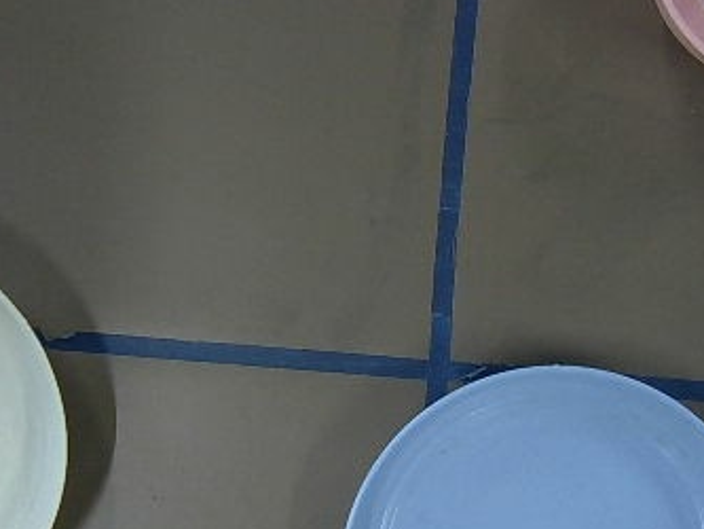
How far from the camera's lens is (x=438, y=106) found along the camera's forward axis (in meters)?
0.473

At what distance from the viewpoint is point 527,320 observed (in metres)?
0.470

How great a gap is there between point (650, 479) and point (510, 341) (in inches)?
3.72

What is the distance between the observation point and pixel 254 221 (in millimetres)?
475

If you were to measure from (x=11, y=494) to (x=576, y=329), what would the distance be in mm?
281

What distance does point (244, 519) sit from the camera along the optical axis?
0.473 metres

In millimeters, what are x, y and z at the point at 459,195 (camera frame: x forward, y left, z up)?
(472, -52, 33)

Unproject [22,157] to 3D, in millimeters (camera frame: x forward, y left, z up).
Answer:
(480, 157, 50)

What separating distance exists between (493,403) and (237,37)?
0.211 m

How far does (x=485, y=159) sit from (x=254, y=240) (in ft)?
0.382

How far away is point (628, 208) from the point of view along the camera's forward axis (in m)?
0.468

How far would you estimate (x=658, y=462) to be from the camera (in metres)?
0.462

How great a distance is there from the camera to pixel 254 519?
0.472 meters

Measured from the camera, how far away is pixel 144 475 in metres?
0.474

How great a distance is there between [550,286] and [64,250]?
0.766ft

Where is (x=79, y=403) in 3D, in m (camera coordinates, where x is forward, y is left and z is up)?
(0.476, 0.131, -0.067)

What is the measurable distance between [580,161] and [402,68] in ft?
0.312

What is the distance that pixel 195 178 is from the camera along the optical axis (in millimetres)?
476
